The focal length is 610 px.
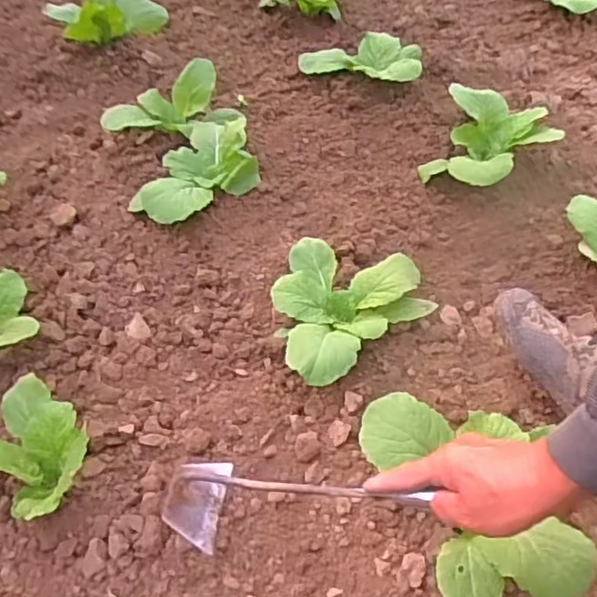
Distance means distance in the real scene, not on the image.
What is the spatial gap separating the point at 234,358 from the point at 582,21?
97.0 cm

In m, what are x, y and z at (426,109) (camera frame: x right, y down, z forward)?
(0.220, -0.325, 1.040)

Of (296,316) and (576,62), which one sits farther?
(576,62)

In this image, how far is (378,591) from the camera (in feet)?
1.86

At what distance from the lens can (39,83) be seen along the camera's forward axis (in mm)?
1080

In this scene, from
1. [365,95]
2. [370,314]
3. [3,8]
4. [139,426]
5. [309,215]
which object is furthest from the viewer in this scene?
[3,8]

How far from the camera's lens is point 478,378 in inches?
28.36

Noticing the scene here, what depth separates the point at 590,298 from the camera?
77.8 centimetres

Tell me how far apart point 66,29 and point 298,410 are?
857mm

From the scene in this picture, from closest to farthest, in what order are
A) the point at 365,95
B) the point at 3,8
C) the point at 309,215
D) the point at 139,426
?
the point at 139,426, the point at 309,215, the point at 365,95, the point at 3,8

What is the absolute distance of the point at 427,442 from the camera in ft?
2.01

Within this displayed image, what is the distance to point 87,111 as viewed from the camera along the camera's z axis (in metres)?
1.05

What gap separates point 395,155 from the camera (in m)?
0.97

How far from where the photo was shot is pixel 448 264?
0.84 meters

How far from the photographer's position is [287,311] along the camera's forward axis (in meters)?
0.74

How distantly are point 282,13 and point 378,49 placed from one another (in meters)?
0.24

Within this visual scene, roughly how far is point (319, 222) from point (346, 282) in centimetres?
12.6

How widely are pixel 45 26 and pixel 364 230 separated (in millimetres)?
800

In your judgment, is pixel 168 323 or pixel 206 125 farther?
pixel 206 125

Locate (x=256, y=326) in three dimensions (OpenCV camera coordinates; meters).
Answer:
(-0.053, 0.035, 0.770)

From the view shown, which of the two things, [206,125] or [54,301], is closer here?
[54,301]

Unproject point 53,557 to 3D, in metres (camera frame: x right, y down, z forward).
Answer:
(-0.250, 0.264, 0.618)

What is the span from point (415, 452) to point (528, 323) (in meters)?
0.20
